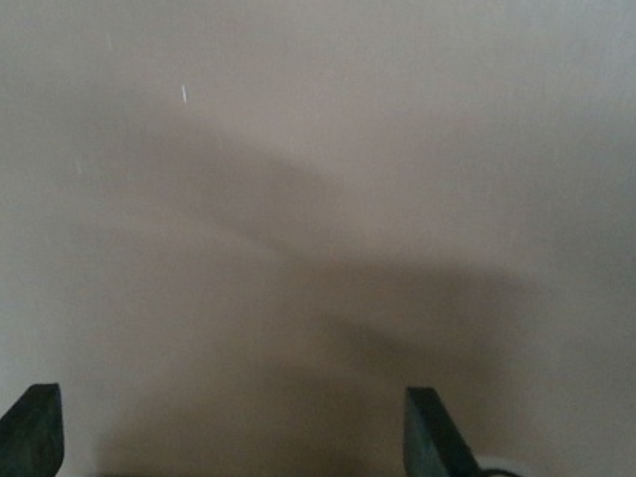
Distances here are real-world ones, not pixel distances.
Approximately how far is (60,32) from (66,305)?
0.426 feet

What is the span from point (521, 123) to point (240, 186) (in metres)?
0.114

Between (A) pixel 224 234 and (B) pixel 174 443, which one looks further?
(B) pixel 174 443

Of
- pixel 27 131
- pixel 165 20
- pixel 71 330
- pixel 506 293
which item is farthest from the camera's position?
pixel 71 330

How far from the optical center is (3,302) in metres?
0.277

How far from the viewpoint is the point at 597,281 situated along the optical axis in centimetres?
25.6

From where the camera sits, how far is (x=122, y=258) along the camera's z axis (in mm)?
263

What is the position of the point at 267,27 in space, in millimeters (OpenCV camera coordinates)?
(-19, -80, 215)

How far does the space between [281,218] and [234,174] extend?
0.027 meters

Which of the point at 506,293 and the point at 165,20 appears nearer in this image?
the point at 165,20

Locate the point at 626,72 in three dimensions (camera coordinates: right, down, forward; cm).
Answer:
(11.3, -6.1, 21.8)

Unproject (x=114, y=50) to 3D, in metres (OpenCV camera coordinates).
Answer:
(-0.081, -0.075, 0.221)

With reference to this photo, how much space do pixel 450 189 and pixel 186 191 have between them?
110 mm

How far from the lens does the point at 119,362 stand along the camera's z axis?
0.951ft

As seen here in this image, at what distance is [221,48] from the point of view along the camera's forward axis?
0.720 ft

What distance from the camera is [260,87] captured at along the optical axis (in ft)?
0.739

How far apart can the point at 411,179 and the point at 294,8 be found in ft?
0.269

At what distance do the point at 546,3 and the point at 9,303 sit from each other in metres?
0.270

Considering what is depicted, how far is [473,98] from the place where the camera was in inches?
8.82

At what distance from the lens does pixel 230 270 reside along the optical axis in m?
0.263

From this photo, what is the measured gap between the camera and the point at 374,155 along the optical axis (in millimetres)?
236

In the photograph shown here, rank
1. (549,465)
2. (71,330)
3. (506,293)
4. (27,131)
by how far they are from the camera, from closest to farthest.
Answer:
1. (27,131)
2. (506,293)
3. (71,330)
4. (549,465)

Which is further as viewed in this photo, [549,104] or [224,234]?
[224,234]
